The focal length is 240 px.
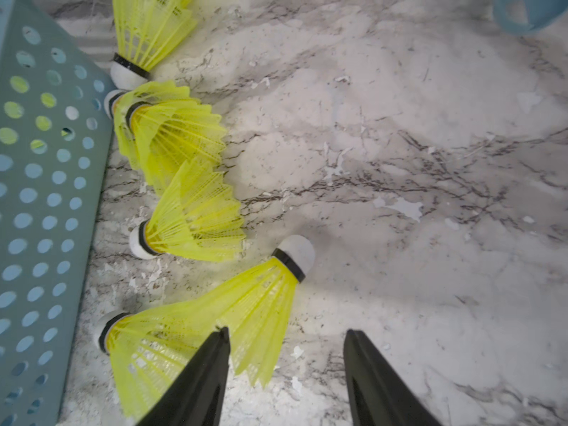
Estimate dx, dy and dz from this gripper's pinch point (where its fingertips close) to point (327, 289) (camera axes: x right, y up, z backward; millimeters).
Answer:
(32, 0, -73)

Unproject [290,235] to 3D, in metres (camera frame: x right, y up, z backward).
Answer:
(0.005, -0.015, -0.174)

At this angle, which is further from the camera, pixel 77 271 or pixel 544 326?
pixel 77 271

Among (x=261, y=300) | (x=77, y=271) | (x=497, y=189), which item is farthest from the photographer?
(x=77, y=271)

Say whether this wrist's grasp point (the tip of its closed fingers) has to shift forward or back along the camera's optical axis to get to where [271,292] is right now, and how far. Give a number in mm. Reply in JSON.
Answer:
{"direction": "forward", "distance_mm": 48}

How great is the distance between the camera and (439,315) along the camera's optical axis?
158 mm

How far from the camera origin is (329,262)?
171 mm

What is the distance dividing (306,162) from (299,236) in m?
0.05

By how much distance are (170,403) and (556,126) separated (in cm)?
25.5

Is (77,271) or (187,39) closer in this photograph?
(77,271)

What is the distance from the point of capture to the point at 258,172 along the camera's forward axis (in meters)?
0.19

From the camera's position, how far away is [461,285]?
0.16 meters

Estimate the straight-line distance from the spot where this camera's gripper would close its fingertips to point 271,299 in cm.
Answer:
4.7

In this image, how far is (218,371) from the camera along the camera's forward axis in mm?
78

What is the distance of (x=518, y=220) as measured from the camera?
15.8 cm

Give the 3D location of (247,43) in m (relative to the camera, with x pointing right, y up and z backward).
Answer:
(-0.031, 0.134, -0.200)

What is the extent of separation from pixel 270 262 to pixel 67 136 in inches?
6.56

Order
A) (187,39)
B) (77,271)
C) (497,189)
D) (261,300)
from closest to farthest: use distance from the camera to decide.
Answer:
(261,300) < (497,189) < (77,271) < (187,39)

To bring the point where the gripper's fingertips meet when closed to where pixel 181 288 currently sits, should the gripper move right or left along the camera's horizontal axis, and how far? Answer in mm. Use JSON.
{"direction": "left", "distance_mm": 78}

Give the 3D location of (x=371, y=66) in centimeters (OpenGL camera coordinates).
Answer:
(6.7, 10.5, -18.4)

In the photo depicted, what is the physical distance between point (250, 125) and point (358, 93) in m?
0.09

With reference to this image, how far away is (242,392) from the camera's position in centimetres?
16.8

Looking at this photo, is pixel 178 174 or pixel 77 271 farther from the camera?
pixel 77 271

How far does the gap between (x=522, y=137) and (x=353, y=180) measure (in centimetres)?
11.4

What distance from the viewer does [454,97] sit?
17.3 centimetres

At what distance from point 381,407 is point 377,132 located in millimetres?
160

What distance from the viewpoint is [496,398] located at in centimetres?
14.8
